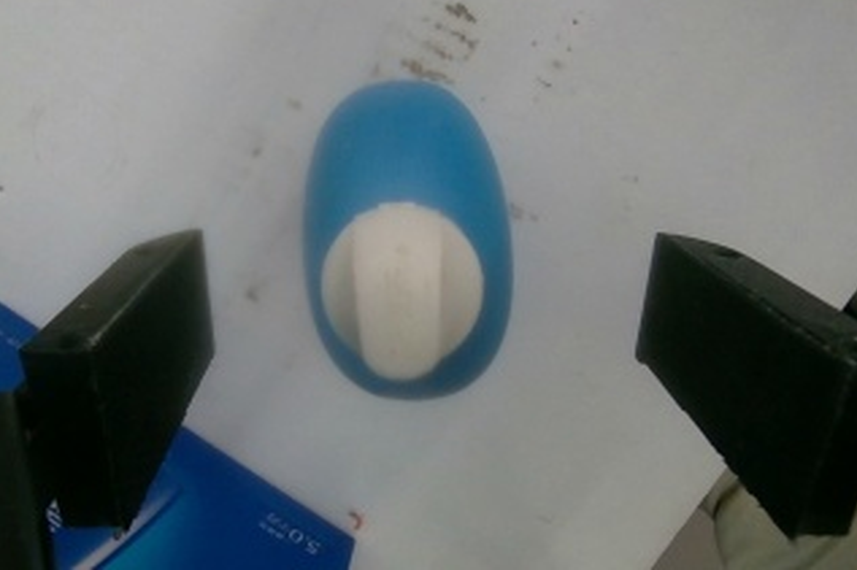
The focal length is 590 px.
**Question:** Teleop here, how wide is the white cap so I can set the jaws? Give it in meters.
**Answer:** 0.031 m wide.

